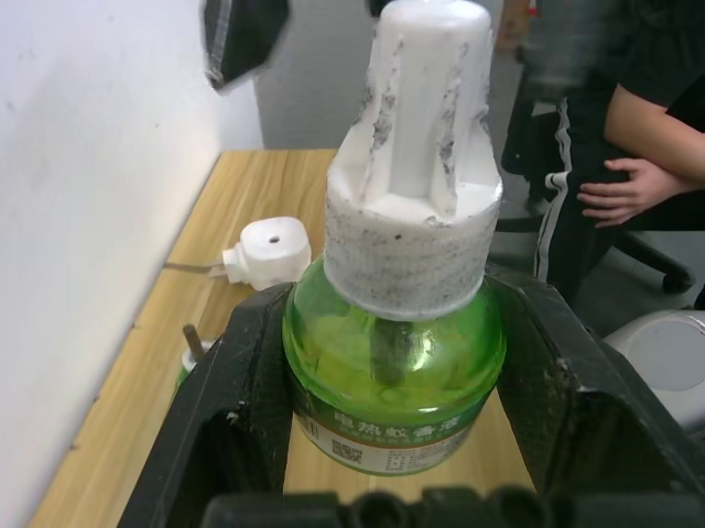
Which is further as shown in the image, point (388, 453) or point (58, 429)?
point (58, 429)

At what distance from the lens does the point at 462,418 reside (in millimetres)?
71

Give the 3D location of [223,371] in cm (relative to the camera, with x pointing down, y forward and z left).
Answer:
(1.6, 6.4, 2.0)

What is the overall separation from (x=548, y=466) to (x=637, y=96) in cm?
83.8

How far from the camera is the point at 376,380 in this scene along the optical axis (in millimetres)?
68

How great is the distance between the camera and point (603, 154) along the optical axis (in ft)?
2.585

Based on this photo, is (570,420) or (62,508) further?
(62,508)

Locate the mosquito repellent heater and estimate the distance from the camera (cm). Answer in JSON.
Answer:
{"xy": [263, 250], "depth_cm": 33.1}

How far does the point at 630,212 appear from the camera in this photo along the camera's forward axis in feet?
2.511

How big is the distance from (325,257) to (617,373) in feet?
0.151

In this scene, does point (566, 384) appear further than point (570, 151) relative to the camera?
No

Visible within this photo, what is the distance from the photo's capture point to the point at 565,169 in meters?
0.847

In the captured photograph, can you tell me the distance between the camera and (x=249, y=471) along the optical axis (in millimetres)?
64

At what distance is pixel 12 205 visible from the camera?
23.2 centimetres

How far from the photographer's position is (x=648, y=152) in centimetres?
72.8

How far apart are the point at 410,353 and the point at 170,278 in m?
0.340

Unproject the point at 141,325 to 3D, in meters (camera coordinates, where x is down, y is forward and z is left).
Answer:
(0.046, 0.328, 0.162)

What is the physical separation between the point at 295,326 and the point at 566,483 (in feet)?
0.158
